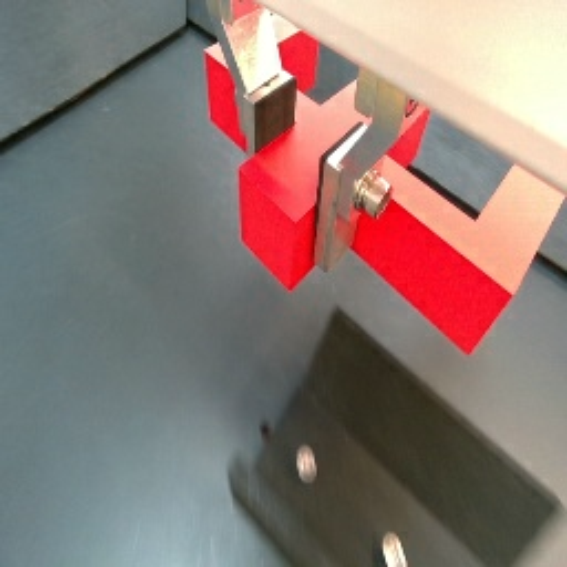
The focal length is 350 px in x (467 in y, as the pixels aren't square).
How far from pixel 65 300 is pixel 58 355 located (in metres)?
0.030

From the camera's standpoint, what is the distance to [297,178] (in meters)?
0.144

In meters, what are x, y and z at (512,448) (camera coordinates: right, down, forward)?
(0.134, 0.070, 0.196)

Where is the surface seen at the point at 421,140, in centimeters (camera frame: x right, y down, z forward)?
(11.8, -8.9, 28.1)

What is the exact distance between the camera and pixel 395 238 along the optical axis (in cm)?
14.7

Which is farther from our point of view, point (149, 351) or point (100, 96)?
point (100, 96)

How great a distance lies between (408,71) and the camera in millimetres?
66

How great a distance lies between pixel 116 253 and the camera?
23.9cm

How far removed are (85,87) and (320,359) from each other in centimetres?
27.8

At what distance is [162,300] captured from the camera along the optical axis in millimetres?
225

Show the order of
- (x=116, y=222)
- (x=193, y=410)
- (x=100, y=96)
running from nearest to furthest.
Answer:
(x=193, y=410), (x=116, y=222), (x=100, y=96)

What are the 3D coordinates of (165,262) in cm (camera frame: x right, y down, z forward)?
(-7.7, -1.2, 23.8)

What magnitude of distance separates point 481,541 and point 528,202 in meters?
0.119

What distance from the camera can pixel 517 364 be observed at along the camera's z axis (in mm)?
219

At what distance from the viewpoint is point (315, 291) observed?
23.5 centimetres

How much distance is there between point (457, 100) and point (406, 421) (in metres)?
0.138

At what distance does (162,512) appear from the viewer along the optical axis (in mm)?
172

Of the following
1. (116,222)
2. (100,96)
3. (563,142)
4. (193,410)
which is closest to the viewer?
(563,142)

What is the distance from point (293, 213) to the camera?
134 mm

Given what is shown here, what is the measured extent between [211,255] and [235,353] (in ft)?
0.195

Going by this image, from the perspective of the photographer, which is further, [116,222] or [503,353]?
[116,222]

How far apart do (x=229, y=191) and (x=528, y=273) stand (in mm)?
228

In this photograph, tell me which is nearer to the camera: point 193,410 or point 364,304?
point 193,410
